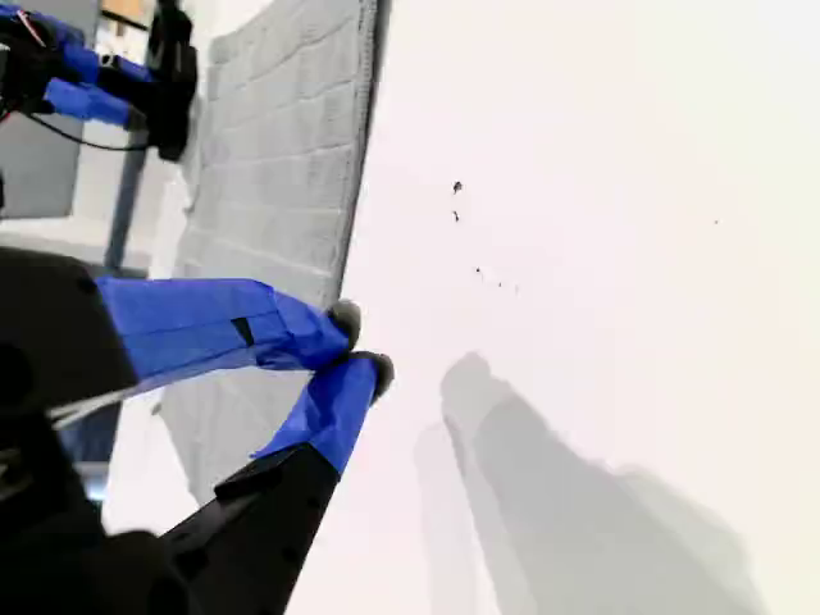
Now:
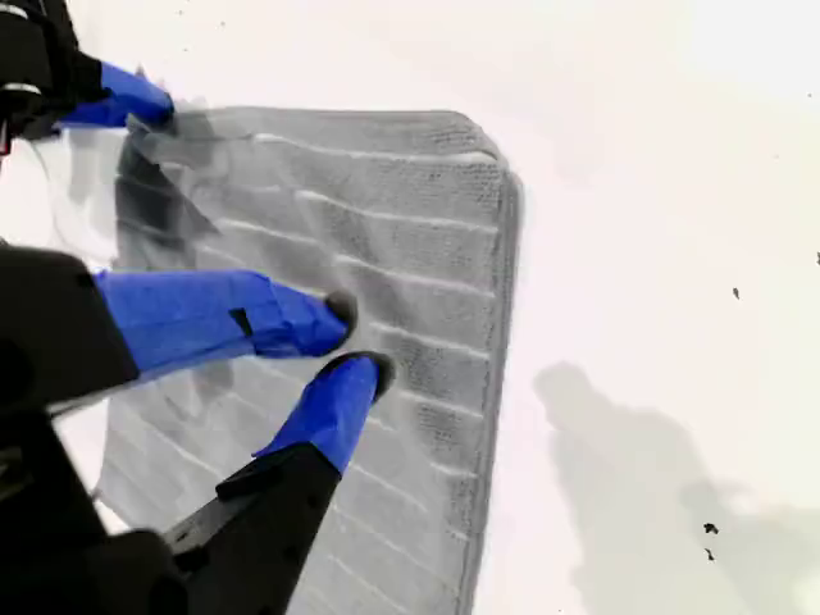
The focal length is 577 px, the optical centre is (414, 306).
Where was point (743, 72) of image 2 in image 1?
out of view
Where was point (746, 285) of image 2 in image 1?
out of view
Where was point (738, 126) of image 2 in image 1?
out of view
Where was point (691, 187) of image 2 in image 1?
out of view
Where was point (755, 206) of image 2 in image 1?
out of view
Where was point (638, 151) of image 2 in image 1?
out of view
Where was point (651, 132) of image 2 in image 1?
out of view
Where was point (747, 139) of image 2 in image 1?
out of view
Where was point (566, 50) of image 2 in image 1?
out of view
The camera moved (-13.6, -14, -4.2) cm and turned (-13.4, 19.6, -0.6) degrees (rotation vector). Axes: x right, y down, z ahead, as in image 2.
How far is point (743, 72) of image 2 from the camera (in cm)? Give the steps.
Match in image 1: out of view, so can't triangulate
Depth ≈ 16.2 cm
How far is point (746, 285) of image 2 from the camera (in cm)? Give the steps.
Match in image 1: out of view, so can't triangulate
Depth ≈ 17.0 cm
